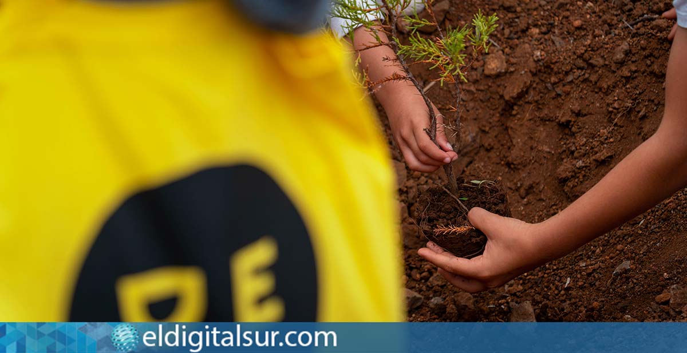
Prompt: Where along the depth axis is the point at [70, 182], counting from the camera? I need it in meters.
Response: It's roughly 0.819 m from the lens.

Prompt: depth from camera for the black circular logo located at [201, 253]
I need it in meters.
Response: The depth is 0.830 m.

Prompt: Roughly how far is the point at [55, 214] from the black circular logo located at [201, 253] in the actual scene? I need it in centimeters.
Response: About 12.2 cm apart.

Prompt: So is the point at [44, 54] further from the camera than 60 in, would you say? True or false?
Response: False.

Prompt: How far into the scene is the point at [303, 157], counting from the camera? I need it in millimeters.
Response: 863 mm.

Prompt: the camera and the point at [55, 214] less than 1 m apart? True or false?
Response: True.

